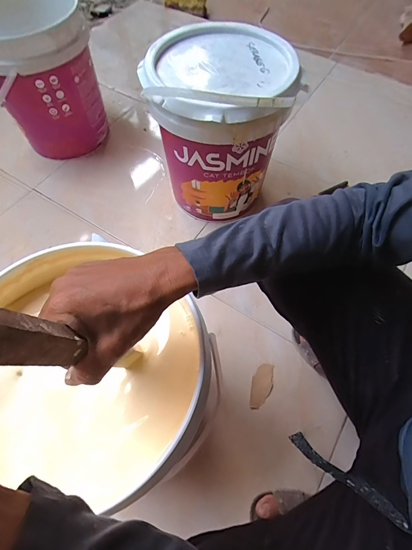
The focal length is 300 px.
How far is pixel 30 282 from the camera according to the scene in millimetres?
406

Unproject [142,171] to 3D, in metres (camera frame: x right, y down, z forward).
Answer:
(-0.258, -0.423, 1.230)

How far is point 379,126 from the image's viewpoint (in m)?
1.055

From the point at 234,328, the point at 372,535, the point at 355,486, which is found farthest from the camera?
the point at 234,328

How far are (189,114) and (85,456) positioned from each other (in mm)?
529

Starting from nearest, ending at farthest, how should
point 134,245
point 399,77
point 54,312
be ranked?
point 54,312 < point 134,245 < point 399,77

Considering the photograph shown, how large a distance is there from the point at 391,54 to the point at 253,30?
3.406ft

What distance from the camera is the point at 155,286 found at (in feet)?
0.822

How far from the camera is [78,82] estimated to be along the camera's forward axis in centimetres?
79.2

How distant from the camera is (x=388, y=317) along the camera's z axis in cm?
38.1

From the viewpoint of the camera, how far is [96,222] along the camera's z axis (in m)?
0.824

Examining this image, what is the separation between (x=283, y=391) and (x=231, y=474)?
0.603 ft

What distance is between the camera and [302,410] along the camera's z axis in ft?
2.006

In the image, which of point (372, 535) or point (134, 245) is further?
point (134, 245)

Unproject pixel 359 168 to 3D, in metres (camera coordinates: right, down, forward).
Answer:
(0.571, -0.394, 1.115)

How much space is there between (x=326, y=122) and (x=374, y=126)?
19.2 cm

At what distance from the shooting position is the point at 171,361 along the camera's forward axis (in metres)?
0.379

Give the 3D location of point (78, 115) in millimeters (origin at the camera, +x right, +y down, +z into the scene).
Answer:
(-357, -445, 841)

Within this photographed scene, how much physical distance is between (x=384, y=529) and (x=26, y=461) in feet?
1.296

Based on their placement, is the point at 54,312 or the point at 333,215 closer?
the point at 54,312

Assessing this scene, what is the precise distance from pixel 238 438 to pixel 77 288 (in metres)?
0.497

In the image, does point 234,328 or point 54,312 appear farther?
point 234,328

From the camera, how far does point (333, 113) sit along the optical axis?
101.2cm
